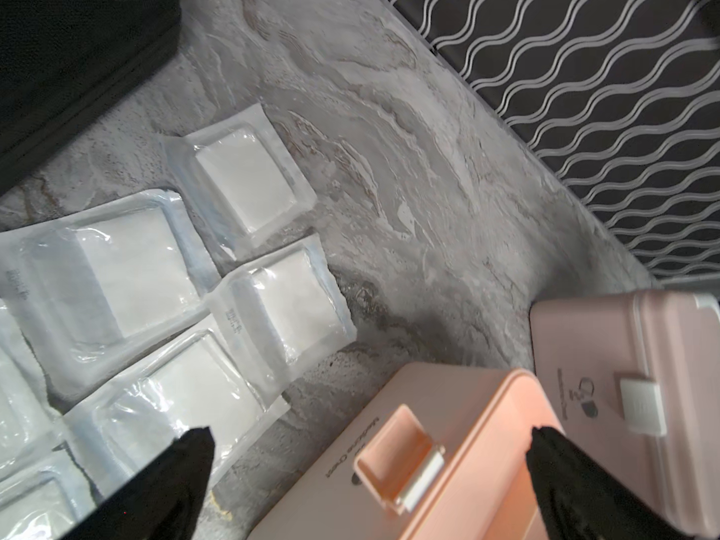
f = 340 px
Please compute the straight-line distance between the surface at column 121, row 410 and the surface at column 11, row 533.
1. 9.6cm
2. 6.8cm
2.
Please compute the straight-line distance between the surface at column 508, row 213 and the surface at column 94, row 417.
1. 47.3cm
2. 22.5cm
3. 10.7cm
1.
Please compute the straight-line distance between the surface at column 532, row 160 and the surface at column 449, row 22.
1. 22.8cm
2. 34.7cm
1.
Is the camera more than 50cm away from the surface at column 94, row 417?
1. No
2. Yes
1.
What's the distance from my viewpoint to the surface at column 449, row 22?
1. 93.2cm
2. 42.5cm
2.
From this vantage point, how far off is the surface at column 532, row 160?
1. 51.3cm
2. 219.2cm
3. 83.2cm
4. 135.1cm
1.
